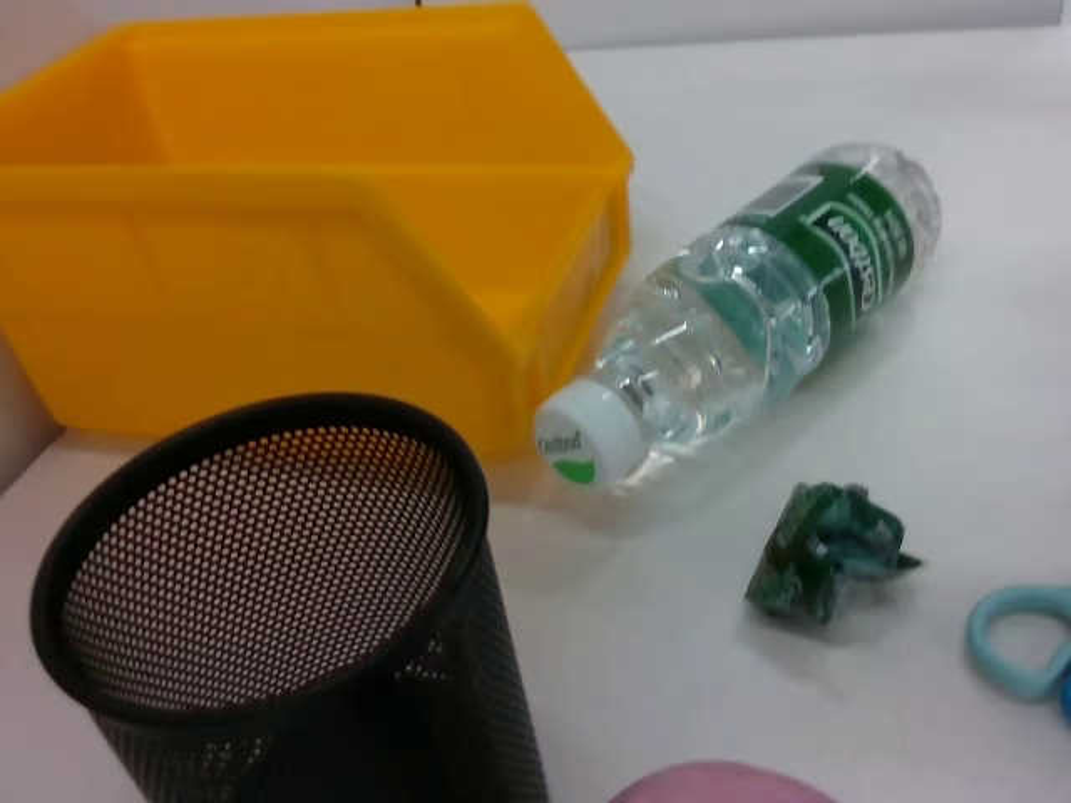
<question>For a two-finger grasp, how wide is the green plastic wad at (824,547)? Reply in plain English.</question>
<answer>To fit around the green plastic wad at (824,547), the fingers should spread 2.7 centimetres.</answer>
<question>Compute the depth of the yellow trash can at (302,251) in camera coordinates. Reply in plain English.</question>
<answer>In camera coordinates, the yellow trash can at (302,251) has a depth of 29.9 centimetres.</answer>
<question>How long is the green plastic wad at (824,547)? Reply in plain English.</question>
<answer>The longest measurement of the green plastic wad at (824,547) is around 4.4 centimetres.</answer>
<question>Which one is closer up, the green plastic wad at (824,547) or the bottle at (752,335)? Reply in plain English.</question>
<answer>Comparing the green plastic wad at (824,547) with the bottle at (752,335), the nearer to the camera is the green plastic wad.</answer>
